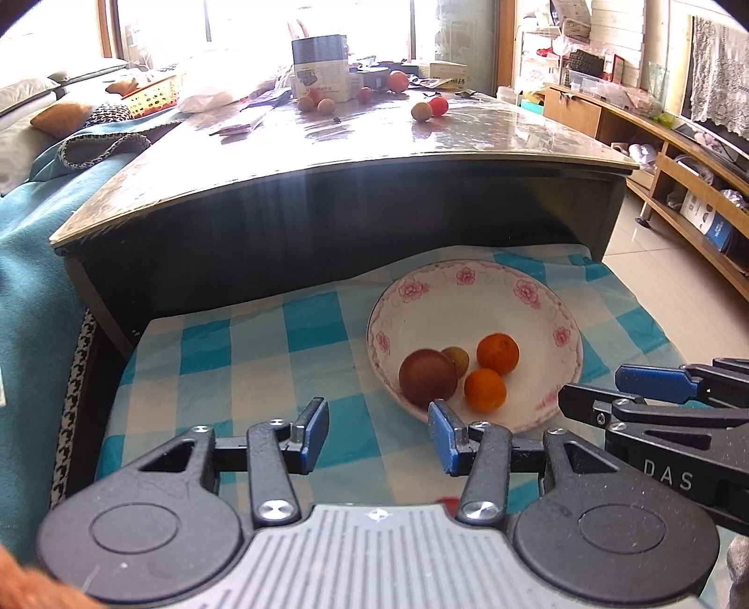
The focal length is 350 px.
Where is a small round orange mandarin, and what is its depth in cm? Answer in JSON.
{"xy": [485, 388], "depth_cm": 23.3}
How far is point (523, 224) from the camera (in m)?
0.34
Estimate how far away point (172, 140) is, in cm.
42.2
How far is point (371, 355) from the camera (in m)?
0.26
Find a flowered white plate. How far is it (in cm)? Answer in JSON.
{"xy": [451, 303], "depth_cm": 31.6}
